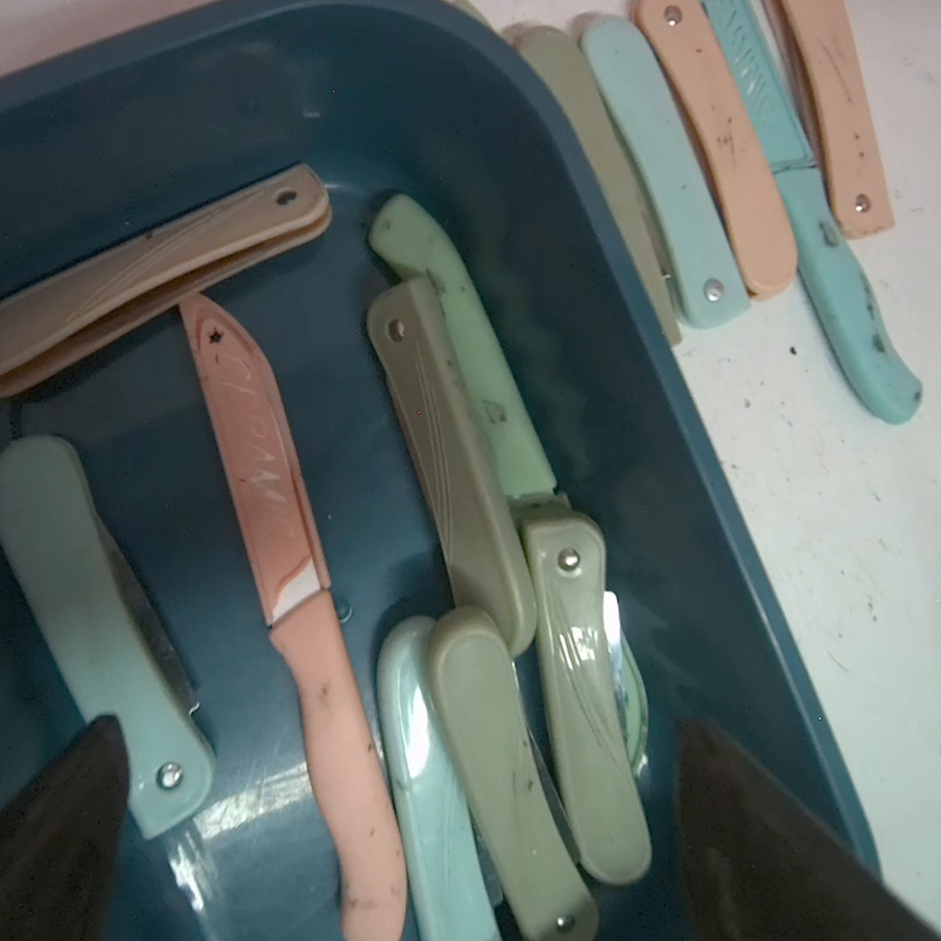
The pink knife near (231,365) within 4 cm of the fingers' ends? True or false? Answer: False
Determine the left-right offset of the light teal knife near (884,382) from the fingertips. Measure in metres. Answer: Right: 0.159 m
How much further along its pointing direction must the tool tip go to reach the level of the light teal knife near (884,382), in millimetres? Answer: 125 mm
